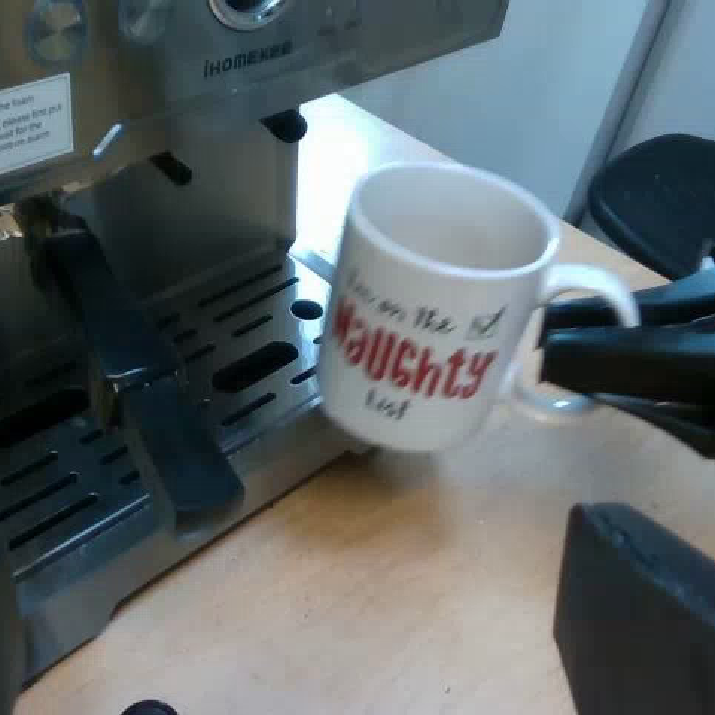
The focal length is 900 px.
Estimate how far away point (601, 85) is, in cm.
136.2
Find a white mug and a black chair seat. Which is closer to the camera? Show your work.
White mug: pixel (428, 313), depth ≈ 34.2 cm
Black chair seat: pixel (651, 194), depth ≈ 112.9 cm
Depths: 34.2 < 112.9
Closer to the camera: white mug
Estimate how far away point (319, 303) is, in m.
0.52
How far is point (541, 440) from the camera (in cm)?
54.0
